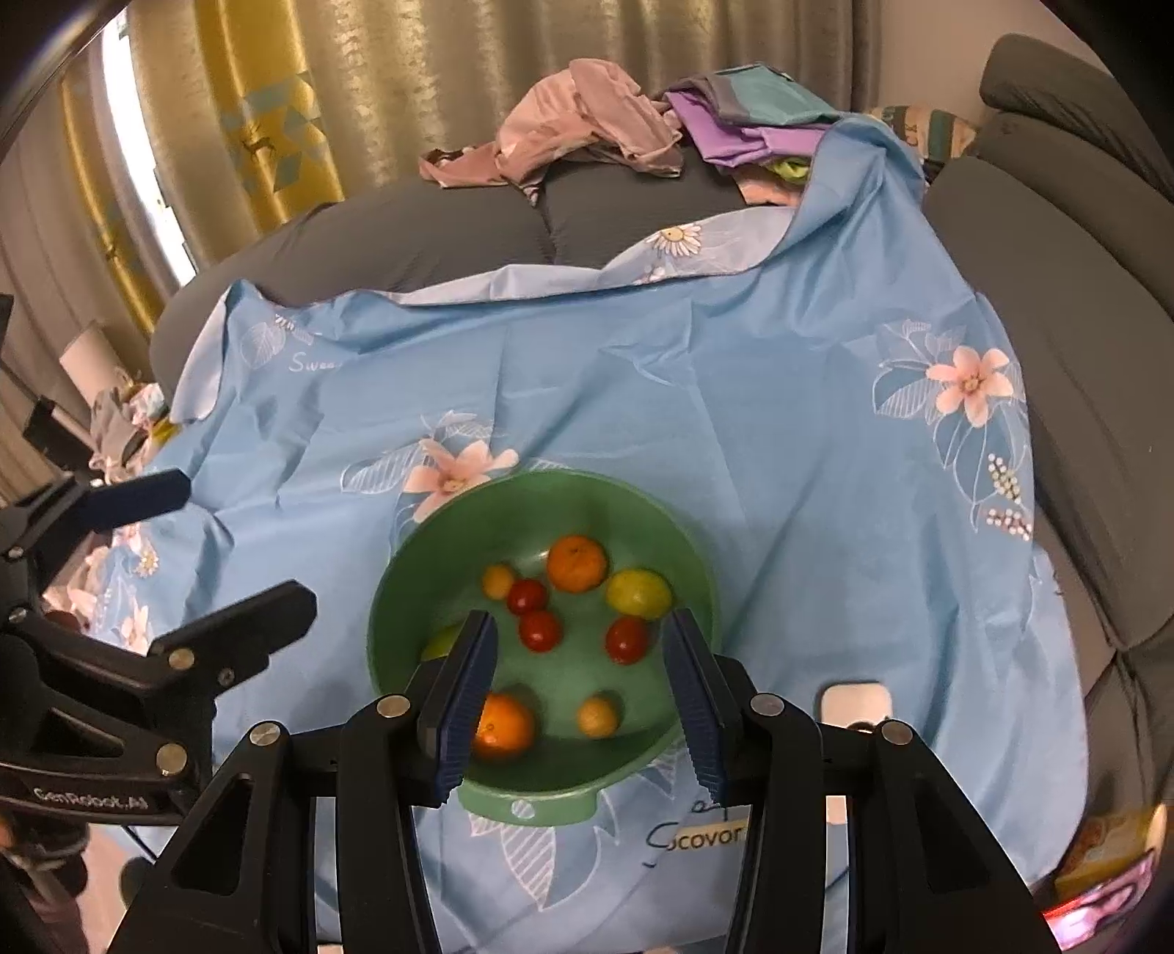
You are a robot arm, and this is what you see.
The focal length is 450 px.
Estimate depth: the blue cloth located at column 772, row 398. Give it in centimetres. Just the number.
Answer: 43.6
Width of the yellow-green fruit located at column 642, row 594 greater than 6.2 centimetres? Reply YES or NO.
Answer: NO
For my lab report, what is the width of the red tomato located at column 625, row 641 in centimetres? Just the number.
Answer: 2.9
